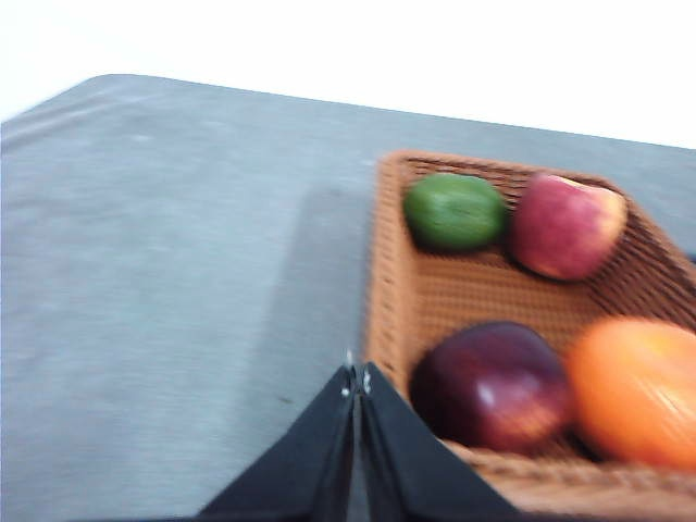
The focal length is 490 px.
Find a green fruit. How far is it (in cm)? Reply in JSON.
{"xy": [456, 212], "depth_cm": 34.9}
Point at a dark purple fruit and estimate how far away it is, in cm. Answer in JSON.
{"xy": [495, 386], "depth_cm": 19.8}
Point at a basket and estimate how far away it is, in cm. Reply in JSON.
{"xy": [458, 300], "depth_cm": 33.4}
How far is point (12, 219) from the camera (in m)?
0.367
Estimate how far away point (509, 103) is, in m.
0.704
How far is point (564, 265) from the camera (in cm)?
33.9
